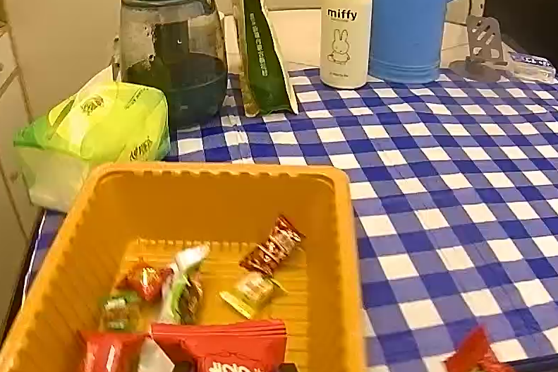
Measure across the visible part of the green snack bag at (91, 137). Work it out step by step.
Actual size ≈ 16.3 cm
Edge pixels: (23, 175), (165, 97)
Size in the image = √((165 − 23)² + (175 − 97)²) = 162 px
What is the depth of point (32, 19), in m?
1.29
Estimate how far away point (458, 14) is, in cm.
111.9
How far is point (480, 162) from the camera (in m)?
0.55
